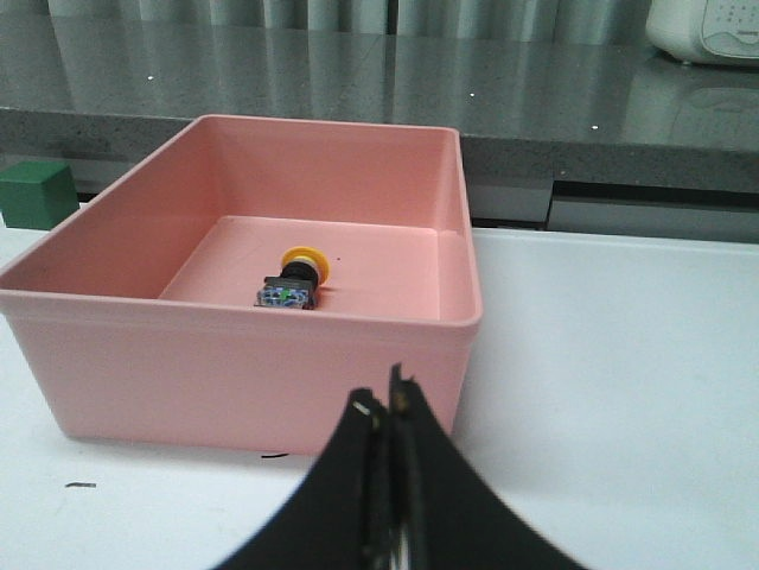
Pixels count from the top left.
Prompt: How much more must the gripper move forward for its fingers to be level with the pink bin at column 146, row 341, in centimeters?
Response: 15.4 cm.

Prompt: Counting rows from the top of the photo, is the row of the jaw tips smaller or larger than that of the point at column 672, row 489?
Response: Smaller.

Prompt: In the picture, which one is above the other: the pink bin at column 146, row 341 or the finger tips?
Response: The pink bin at column 146, row 341.

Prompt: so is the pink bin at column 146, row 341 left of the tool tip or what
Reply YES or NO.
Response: YES.

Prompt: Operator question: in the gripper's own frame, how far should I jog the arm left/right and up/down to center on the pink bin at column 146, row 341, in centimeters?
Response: Left: 11.5 cm / down: 6.0 cm.

